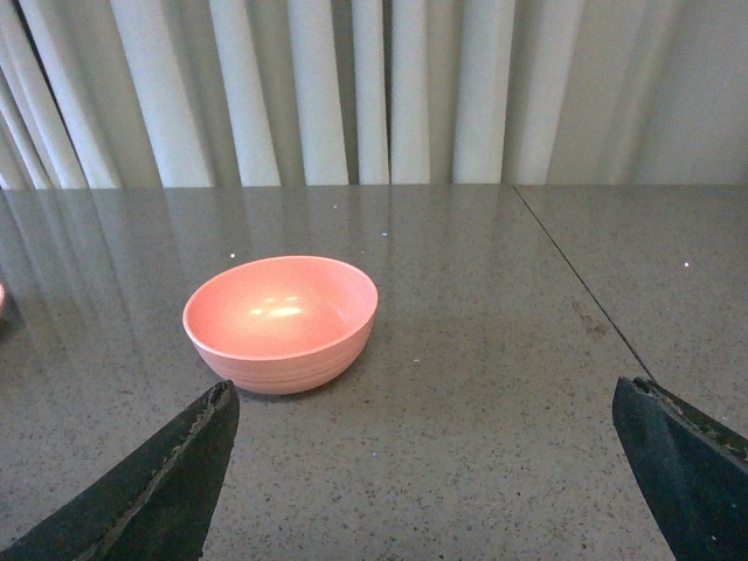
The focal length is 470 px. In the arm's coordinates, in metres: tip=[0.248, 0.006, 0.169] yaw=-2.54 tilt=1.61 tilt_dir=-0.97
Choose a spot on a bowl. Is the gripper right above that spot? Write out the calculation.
Bowl: pixel (282, 321)
Spot straight below the gripper: below the image
Offset right in the image: about -0.092 m
Offset up in the image: about 0.257 m
Image right, in the arm's axes = (cos(yaw), sin(yaw)) = (cos(-2.54), sin(-2.54)) = (-0.824, -0.566)
Image up, in the arm's axes = (-sin(yaw), cos(yaw)) = (0.566, -0.824)
Move = offset right * image right + offset up * image up = -0.092 * (-0.824, -0.566) + 0.257 * (0.566, -0.824) = (0.221, -0.160) m
Target = tip + move = (0.248, 0.006) + (0.221, -0.160) = (0.469, -0.154) m
Length of the move = sqrt(0.221^2 + (-0.160)^2) = 0.273 m
Lined up (within 0.02 m)? 0.273 >= 0.02, so no
